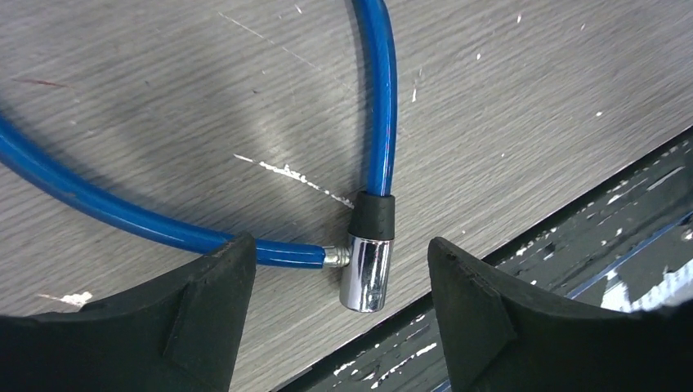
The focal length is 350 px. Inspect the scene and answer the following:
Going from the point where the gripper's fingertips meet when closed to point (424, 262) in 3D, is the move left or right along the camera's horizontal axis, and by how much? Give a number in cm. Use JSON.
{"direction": "right", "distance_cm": 5.0}

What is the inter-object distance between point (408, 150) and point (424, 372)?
0.148 meters

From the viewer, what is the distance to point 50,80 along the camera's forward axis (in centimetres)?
13.8

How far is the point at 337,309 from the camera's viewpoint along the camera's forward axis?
20.3 centimetres

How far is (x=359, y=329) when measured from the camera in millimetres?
210

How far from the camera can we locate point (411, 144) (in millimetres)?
195

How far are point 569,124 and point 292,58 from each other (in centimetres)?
18.2

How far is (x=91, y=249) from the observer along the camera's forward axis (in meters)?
0.155

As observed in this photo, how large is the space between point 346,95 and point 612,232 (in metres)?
0.231

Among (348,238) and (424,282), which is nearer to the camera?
(348,238)

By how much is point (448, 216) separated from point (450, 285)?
104 millimetres

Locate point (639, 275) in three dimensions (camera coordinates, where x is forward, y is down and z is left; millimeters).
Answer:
(281, 62, -236)

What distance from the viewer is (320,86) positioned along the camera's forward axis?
172 millimetres

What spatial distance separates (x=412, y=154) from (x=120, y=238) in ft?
0.492

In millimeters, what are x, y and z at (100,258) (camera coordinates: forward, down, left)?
(157, 27, 111)

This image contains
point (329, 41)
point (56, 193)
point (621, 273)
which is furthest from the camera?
point (621, 273)

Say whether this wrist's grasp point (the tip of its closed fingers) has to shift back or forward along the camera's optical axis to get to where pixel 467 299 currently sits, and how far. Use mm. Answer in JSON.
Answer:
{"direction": "back", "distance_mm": 51}

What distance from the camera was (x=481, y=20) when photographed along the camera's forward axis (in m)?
0.192

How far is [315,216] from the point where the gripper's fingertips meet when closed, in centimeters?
4.0

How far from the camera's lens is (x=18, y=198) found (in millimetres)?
143

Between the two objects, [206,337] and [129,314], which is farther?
[206,337]

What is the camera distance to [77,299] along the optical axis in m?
0.158

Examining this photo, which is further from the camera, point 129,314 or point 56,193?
point 56,193

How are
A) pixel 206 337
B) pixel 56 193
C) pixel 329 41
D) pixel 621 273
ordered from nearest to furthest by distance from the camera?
pixel 206 337 → pixel 56 193 → pixel 329 41 → pixel 621 273

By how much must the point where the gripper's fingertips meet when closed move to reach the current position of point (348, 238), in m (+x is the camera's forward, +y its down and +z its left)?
(0.045, 0.004, -0.004)

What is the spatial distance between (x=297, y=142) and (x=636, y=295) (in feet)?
0.991

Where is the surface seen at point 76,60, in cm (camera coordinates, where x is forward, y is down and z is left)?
(13.9, -5.5, 10.8)
